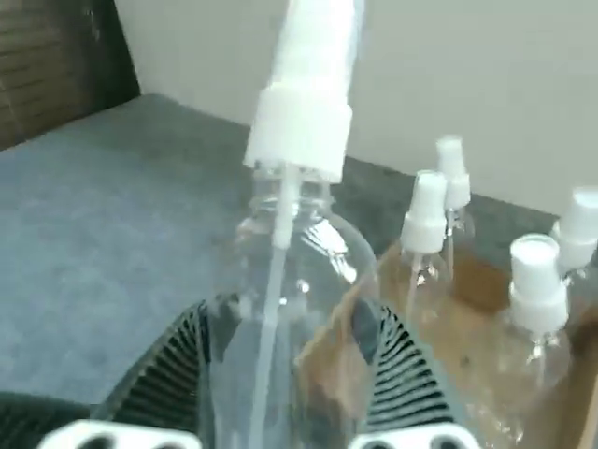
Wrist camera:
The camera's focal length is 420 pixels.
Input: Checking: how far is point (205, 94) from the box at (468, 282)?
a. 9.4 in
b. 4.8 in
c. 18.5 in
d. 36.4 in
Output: c
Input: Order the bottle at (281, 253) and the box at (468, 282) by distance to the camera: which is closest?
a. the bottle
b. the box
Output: a
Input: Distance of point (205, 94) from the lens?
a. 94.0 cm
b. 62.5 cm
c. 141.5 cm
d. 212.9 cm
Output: b
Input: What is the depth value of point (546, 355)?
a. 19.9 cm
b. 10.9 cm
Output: a
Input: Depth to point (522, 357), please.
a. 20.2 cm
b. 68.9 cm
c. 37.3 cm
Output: a
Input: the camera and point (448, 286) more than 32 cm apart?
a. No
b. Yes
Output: a
